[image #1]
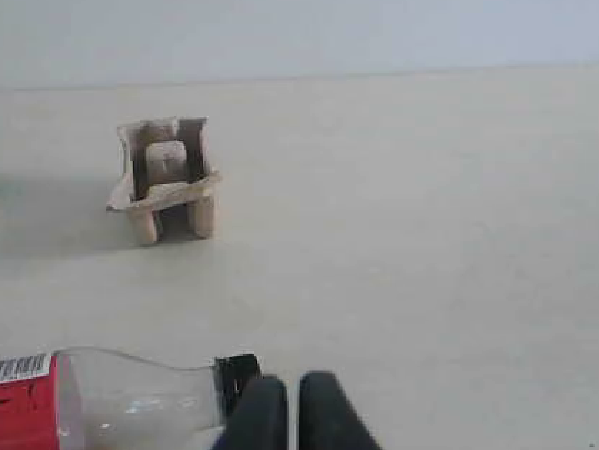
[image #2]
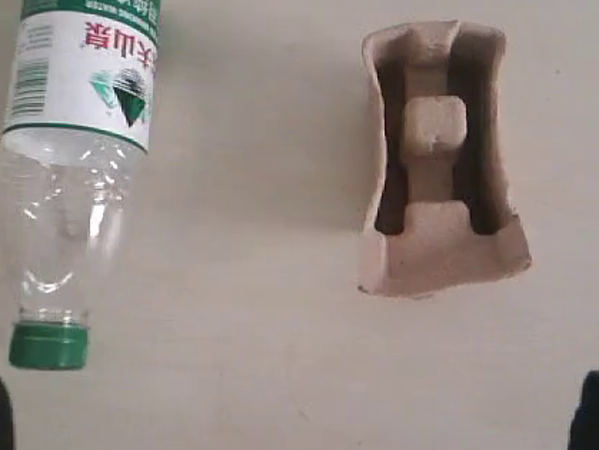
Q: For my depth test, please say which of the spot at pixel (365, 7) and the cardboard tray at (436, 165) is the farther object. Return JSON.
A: {"value": "spot at pixel (365, 7)"}
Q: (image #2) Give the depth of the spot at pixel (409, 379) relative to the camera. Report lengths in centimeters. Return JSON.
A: {"value_cm": 32.7}
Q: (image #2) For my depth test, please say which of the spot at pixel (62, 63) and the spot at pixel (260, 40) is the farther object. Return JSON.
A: {"value": "spot at pixel (260, 40)"}
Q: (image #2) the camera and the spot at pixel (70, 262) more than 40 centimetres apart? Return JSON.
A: {"value": false}
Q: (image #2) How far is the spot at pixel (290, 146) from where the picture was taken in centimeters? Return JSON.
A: {"value_cm": 35.6}
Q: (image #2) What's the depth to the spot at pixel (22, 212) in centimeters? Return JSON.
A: {"value_cm": 32.1}
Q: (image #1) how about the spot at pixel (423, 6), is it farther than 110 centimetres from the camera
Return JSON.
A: {"value": false}
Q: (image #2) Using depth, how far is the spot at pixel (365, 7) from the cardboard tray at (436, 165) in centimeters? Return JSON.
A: {"value_cm": 11.0}
